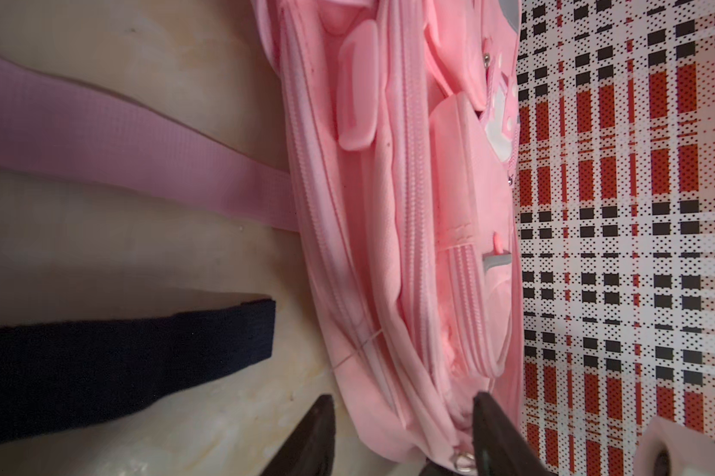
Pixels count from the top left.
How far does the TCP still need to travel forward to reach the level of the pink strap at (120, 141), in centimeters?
3.1 cm
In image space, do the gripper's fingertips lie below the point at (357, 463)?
no
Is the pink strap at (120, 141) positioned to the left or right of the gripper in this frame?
left
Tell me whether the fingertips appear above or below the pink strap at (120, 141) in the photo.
below
